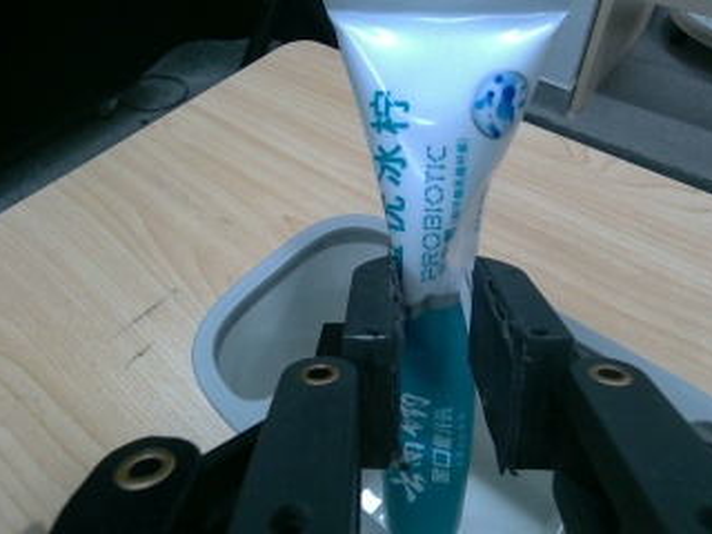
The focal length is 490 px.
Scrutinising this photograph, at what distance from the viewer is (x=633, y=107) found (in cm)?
130.5

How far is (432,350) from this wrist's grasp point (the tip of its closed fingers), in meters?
0.021

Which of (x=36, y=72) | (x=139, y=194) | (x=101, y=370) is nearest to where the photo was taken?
(x=101, y=370)

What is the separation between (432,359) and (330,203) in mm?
245

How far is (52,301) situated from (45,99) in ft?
4.068

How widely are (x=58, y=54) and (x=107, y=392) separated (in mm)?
1299

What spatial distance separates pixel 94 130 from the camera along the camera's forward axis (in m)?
1.455

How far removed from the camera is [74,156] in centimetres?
138.7

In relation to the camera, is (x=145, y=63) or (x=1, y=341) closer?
(x=1, y=341)

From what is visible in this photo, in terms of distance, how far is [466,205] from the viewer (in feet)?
0.269

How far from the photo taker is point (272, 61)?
446 millimetres

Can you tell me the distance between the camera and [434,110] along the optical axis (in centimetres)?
7.5

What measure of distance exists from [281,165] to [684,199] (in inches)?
10.94

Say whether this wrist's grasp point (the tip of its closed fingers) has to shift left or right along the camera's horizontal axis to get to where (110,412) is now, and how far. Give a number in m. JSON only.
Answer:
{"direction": "left", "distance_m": 0.139}

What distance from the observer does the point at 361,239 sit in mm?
162

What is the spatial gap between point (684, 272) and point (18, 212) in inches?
16.98

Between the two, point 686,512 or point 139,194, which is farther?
point 139,194

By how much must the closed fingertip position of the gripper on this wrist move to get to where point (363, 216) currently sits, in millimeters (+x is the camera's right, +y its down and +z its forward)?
(-15, -23, 49)

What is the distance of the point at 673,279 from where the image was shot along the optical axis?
267 millimetres

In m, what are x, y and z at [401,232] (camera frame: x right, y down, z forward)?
(0.008, -0.006, 0.086)

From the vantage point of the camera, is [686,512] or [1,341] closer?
[686,512]

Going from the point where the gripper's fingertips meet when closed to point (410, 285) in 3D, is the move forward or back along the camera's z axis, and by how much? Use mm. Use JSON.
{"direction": "back", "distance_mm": 22}

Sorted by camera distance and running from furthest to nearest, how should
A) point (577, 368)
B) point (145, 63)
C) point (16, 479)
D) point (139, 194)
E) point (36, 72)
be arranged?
point (145, 63) > point (36, 72) > point (139, 194) > point (16, 479) > point (577, 368)

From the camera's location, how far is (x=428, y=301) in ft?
0.295

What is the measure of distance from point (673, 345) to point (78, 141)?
156.8 cm

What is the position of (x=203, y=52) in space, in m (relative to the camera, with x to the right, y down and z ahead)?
(-0.515, -0.731, 1.682)

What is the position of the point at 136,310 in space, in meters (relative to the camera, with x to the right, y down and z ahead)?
(-0.125, 0.025, 0.286)
